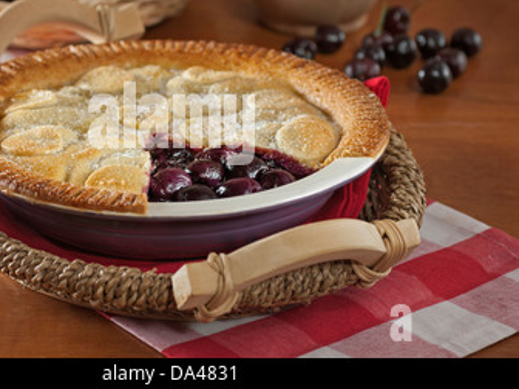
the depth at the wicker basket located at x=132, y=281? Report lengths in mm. I'd estimate 726 millimetres.
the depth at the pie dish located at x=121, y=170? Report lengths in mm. I'd estimate 788 millimetres.
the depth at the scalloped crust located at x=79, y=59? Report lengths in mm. I'd estimate 931 millimetres.
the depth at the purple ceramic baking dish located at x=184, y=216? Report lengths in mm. I'd estimate 733 millimetres.
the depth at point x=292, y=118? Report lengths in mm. I'd estimate 863 millimetres.
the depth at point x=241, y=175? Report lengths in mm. I'd estimate 799 millimetres.
